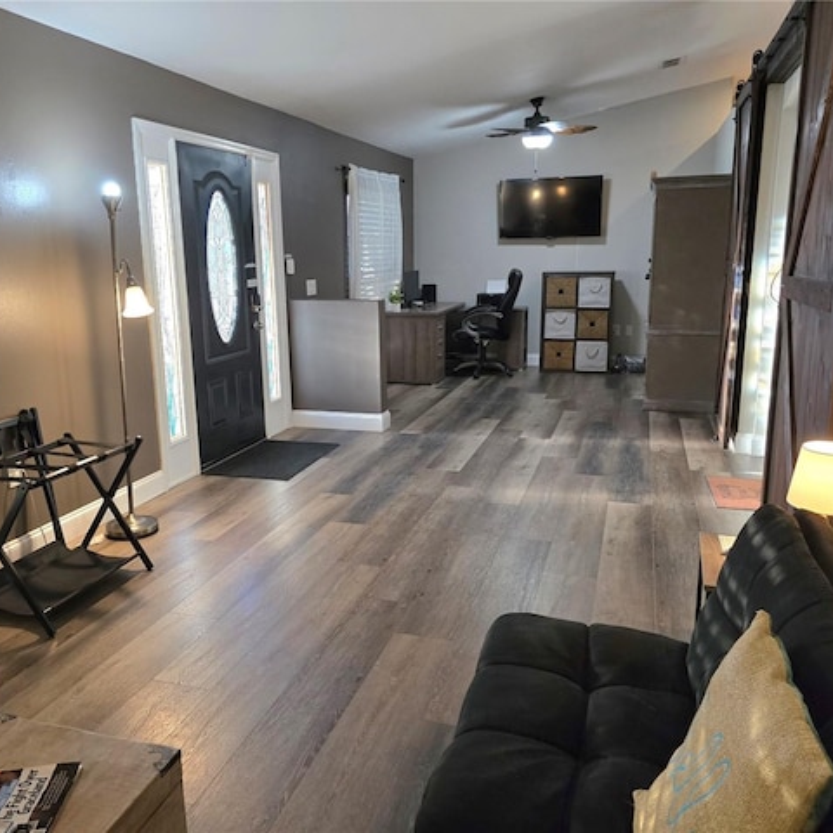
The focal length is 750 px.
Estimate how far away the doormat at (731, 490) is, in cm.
418.4
